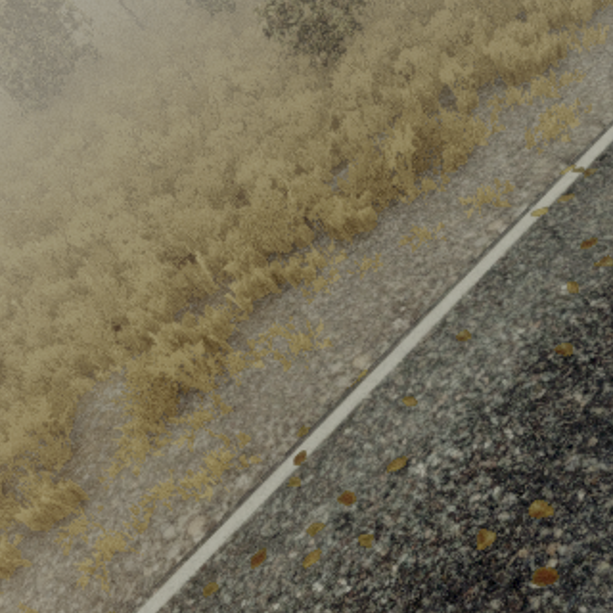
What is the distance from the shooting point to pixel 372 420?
473 cm

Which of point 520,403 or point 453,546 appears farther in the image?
point 520,403

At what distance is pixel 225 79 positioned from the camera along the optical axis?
14262mm

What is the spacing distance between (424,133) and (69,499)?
542cm

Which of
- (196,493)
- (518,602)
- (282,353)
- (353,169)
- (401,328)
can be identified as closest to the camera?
(518,602)

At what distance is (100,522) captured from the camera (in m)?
5.65

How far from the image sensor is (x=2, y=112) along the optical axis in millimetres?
20948

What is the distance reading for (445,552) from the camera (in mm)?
3539

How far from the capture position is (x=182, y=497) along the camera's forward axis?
5.28m

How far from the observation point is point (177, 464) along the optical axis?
5737 millimetres

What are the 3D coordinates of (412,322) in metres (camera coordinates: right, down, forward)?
(1.00, 0.17, 5.59)

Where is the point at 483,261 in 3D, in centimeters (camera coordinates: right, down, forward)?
(165, -40, 557)

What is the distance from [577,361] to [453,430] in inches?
40.0

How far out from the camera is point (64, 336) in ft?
28.6

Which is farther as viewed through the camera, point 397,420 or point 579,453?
point 397,420

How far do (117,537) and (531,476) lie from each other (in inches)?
144

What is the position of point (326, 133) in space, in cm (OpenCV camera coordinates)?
(35, -237, 909)

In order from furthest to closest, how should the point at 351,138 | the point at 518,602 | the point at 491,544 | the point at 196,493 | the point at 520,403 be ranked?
1. the point at 351,138
2. the point at 196,493
3. the point at 520,403
4. the point at 491,544
5. the point at 518,602

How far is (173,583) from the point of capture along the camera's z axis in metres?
4.51

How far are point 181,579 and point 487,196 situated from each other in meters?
4.68

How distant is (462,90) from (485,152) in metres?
1.51

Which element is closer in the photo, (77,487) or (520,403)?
(520,403)

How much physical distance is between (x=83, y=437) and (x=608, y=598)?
5526 mm
